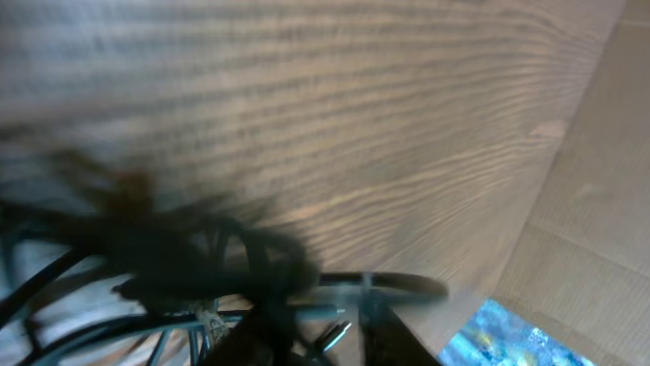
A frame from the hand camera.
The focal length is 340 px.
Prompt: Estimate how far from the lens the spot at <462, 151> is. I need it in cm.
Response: About 30.3 cm

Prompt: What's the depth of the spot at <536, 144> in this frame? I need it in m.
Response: About 0.495 m

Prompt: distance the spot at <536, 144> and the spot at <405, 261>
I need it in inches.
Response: About 12.9 in

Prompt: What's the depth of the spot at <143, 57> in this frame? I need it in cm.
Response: About 10.1 cm

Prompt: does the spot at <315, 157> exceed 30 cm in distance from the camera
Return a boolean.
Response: False

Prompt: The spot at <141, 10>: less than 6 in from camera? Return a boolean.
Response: True

